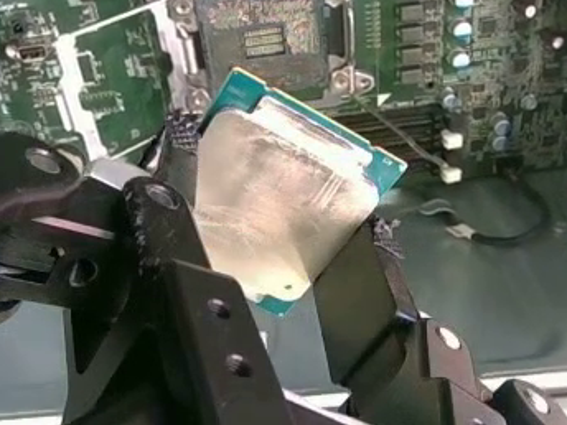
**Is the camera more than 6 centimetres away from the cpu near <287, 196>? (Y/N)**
Y

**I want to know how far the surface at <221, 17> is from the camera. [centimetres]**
30.6 centimetres

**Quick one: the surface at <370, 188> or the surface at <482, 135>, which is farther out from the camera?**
the surface at <482, 135>

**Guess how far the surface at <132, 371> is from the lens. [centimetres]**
9.0 centimetres

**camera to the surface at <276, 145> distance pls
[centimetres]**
14.0 centimetres

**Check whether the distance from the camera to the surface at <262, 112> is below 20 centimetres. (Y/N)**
Y

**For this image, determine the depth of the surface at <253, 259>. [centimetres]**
15.5 centimetres

